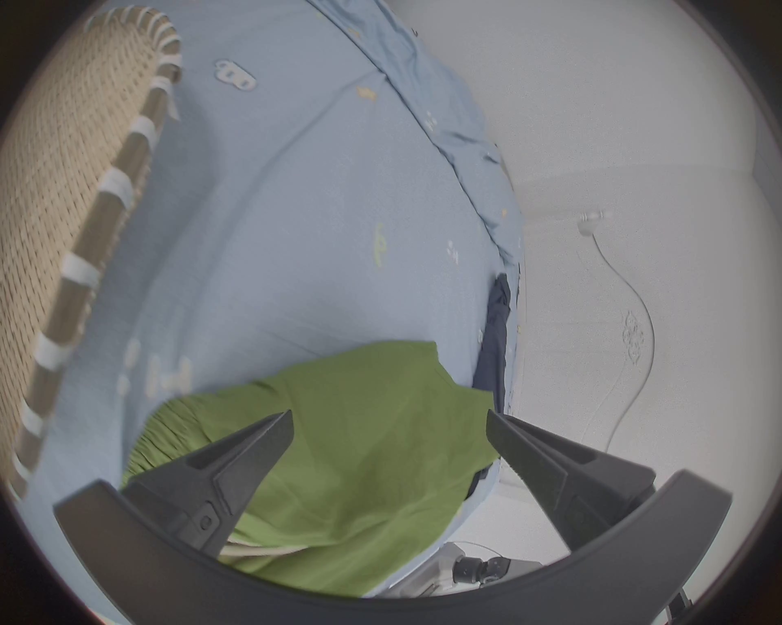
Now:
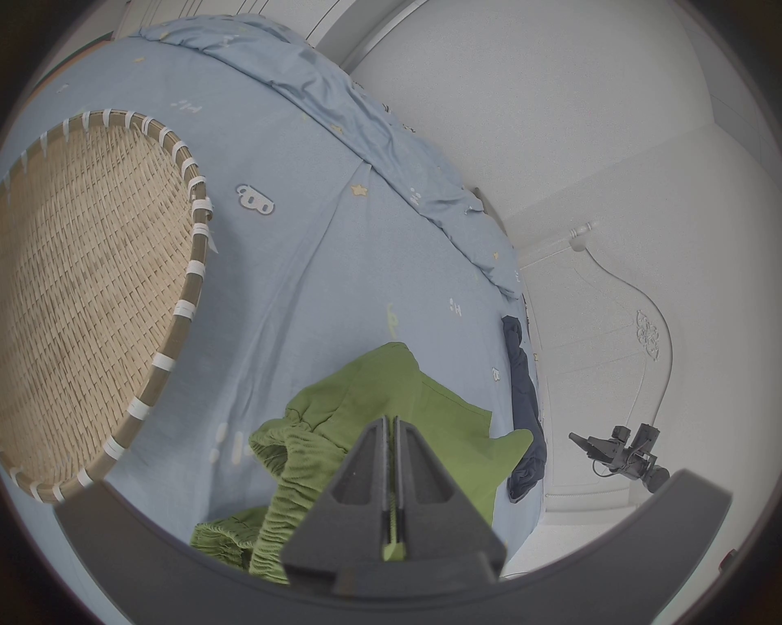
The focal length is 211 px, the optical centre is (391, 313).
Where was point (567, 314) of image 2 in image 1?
[558, 294]
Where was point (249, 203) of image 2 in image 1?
[227, 77]
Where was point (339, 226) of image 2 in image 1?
[334, 121]
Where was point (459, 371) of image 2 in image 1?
[445, 321]
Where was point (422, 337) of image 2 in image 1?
[412, 273]
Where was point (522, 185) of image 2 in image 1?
[542, 154]
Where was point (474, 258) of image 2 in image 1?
[480, 208]
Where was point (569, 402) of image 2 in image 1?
[541, 380]
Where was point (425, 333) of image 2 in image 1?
[415, 269]
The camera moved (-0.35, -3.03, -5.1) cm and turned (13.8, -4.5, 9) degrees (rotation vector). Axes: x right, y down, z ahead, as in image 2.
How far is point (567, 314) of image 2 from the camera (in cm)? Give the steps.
Same point in image 1: (558, 294)
Lens distortion: too large to triangulate
Depth ≈ 85.6 cm
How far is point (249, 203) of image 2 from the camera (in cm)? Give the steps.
Same point in image 1: (227, 77)
Lens distortion: too large to triangulate
Depth ≈ 19.5 cm
